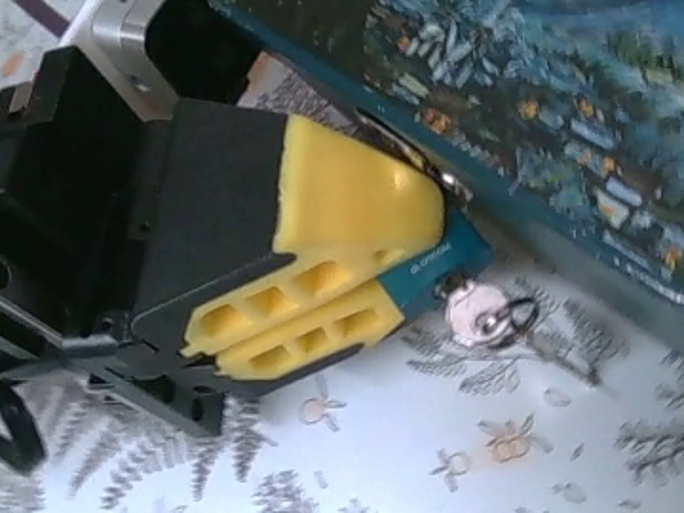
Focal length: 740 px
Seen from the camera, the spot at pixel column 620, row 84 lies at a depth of 0.124 m.
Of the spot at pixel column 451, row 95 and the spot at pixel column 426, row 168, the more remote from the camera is the spot at pixel column 426, row 168.
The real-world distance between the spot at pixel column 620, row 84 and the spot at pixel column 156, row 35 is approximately 0.128 m.
